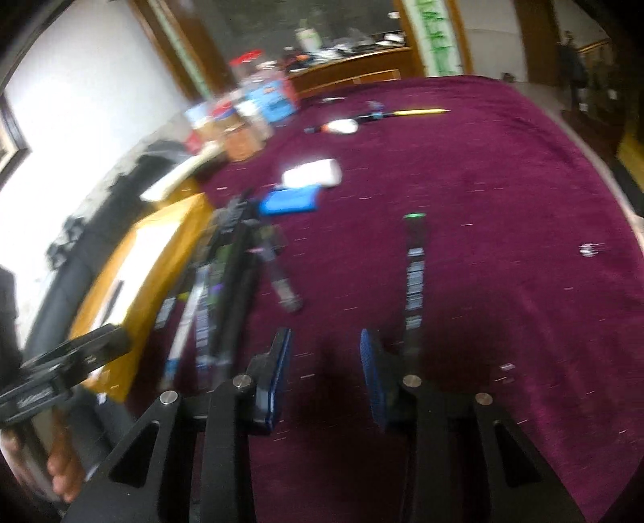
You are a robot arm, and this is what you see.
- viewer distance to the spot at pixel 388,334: 15.3 centimeters
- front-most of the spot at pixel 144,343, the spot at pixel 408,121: the spot at pixel 144,343
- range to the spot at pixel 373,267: 19.0 centimeters
